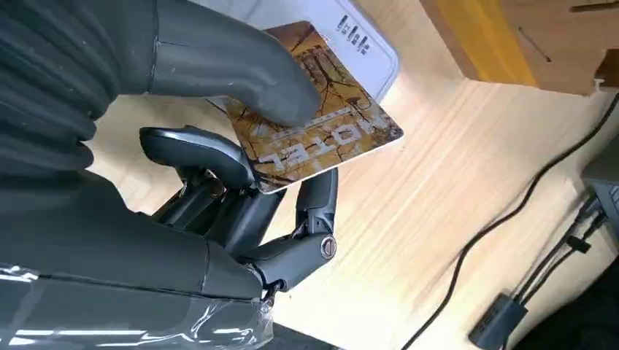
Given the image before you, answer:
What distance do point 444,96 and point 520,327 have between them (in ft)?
1.213

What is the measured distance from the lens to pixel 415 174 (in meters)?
0.260

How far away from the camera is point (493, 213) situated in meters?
0.324

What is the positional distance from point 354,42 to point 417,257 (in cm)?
20.4

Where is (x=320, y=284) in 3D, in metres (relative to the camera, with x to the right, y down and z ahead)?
(0.008, 0.089, 0.262)

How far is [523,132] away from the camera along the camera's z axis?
0.976 feet

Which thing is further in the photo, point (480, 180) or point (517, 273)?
point (517, 273)

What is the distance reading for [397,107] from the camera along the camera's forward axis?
9.08 inches

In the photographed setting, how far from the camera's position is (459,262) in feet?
1.043

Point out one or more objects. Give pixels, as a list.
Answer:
- card (322, 127)

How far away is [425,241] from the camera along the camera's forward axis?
29.6cm

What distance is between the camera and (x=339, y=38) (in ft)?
0.636

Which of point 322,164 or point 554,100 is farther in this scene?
point 554,100

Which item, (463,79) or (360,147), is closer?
(360,147)

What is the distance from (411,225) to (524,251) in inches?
7.87

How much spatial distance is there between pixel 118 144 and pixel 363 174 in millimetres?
162

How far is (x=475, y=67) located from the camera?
227mm

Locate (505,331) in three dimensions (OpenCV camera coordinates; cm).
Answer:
(24.1, 19.1, 38.6)
